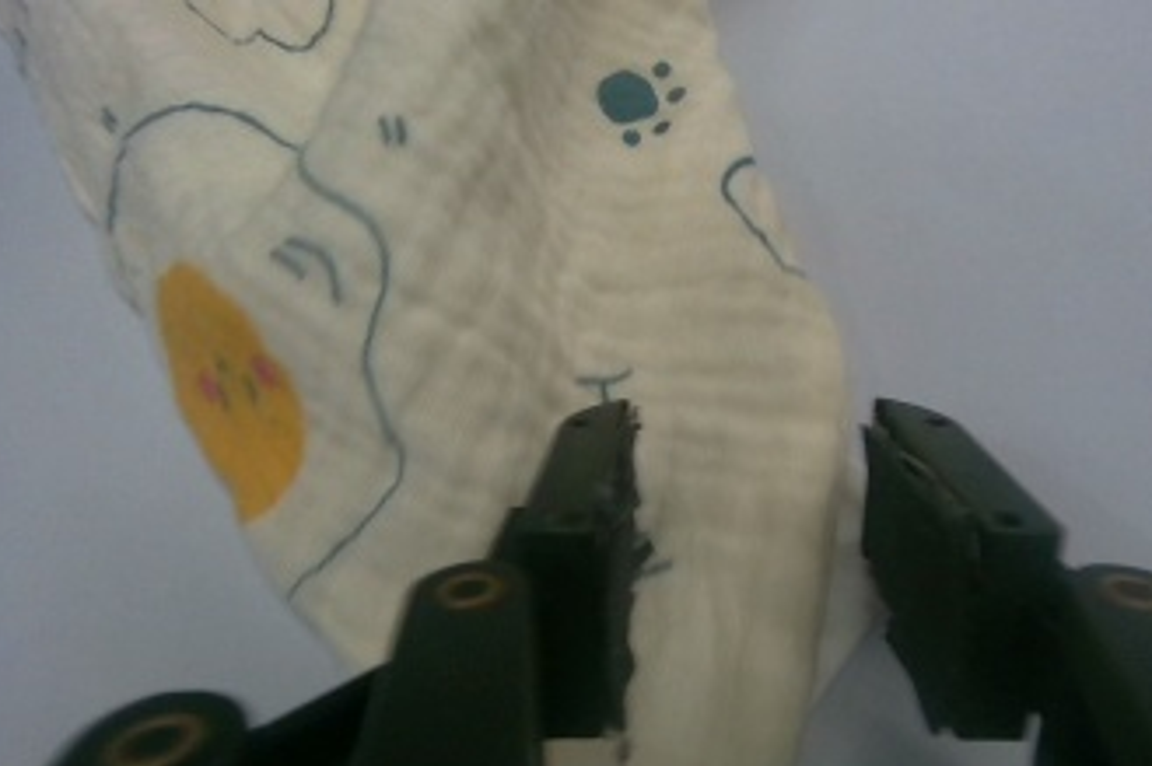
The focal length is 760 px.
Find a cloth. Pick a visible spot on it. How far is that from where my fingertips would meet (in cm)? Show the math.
Where the fingertips would meet: pixel (745, 463), depth ≈ 11.2 cm
Cloth: pixel (425, 201), depth ≈ 11.6 cm
Forward = object depth − fingertip depth = 11.6 − 11.2 = 0.4 cm
Right of the fingertips ≈ -4.9 cm
Down from the fingertips ≈ -4.0 cm
Straight-line distance = √(forward² + right² + down²) = √(0.4² + (-4.9)² + (-4.0)²) = 6.3 cm
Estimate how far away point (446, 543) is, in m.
0.10
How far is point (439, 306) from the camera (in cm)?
11.0
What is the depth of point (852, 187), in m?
0.14
